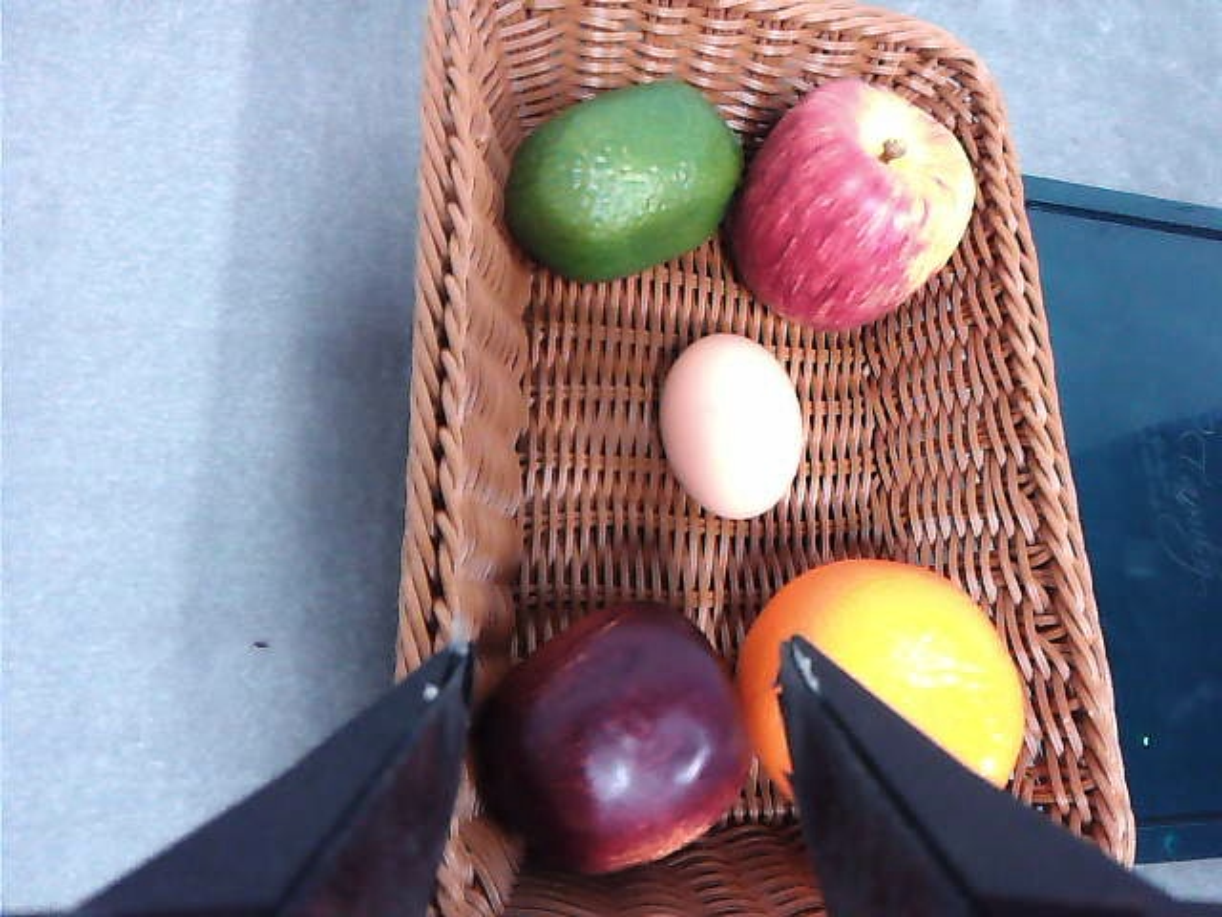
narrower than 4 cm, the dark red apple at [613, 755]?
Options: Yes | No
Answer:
No
